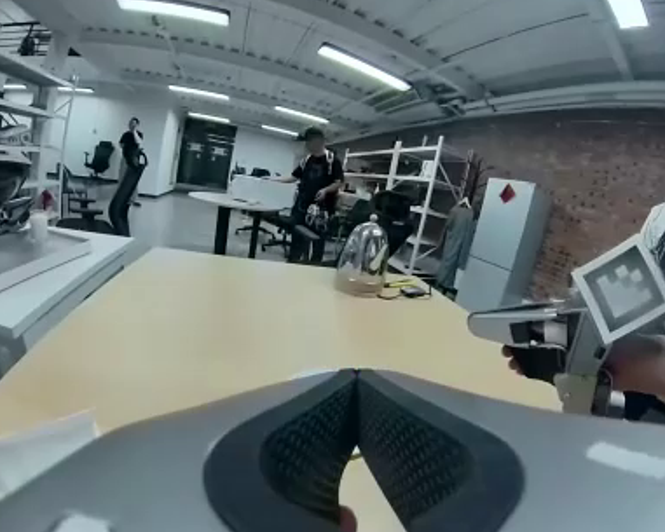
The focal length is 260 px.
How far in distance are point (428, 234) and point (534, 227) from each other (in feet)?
5.794

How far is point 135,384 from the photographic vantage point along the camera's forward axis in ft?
0.980

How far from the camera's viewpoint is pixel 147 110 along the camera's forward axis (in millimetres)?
4415

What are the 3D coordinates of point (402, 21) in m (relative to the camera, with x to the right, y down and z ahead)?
(0.653, -2.394, 1.910)

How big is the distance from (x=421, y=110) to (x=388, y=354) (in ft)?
13.978

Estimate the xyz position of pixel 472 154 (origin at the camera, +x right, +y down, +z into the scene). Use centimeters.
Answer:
(187.7, -149.6, 307.4)

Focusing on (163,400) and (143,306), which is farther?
(143,306)

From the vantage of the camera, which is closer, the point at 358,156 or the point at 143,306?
the point at 143,306

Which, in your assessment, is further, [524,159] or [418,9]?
[524,159]

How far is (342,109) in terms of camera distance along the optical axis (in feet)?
15.297

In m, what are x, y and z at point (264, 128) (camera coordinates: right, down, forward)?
(-1.444, -2.831, 4.959)

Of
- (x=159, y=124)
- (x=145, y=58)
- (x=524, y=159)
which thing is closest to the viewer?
(x=524, y=159)

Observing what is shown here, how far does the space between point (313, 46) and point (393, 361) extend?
12.448 feet

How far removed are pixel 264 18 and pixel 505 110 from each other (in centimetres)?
302.7

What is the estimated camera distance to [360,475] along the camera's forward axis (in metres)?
0.255

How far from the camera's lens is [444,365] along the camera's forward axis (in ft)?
1.617

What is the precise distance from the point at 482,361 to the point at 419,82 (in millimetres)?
3858

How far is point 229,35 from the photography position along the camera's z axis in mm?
2663

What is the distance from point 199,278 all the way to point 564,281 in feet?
9.947

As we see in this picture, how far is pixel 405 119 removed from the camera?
421.5 cm

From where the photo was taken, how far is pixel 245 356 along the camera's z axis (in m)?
0.420

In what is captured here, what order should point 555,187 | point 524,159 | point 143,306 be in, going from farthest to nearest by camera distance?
point 524,159
point 555,187
point 143,306

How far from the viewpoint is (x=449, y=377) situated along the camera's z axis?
17.90 inches
